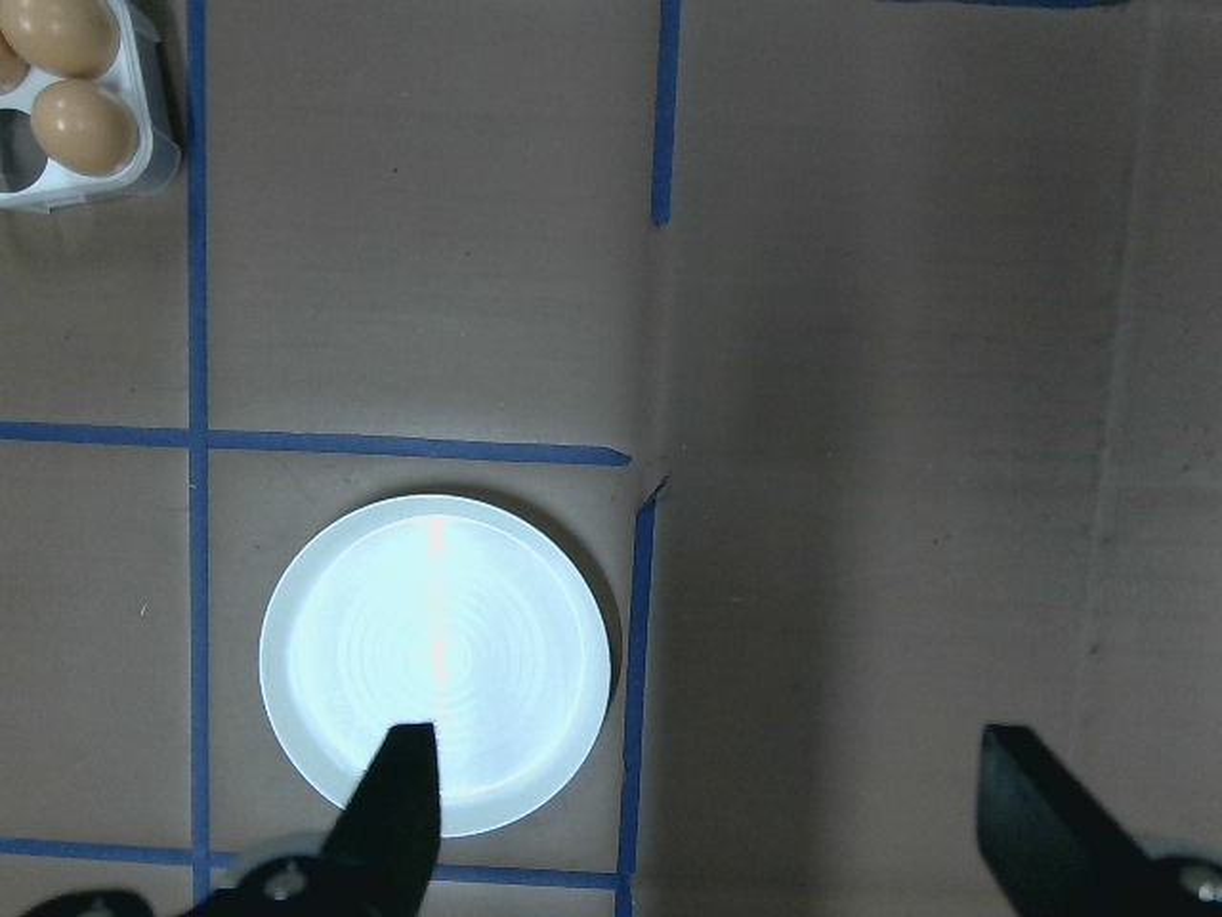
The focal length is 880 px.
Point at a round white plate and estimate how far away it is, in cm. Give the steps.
Position in the image: (438, 663)
Edges: (265, 613), (607, 709)
Size in pixels = √((607 − 265)² + (709 − 613)²) = 355 px
Actual size ≈ 18.6 cm
Distance = focal length × actual size / size in pixels = 880 × 18.6 / 355 = 46.1 cm
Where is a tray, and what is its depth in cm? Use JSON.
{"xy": [75, 184], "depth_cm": 42.4}
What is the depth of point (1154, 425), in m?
0.455
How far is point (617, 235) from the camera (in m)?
0.451
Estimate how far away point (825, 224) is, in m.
0.448
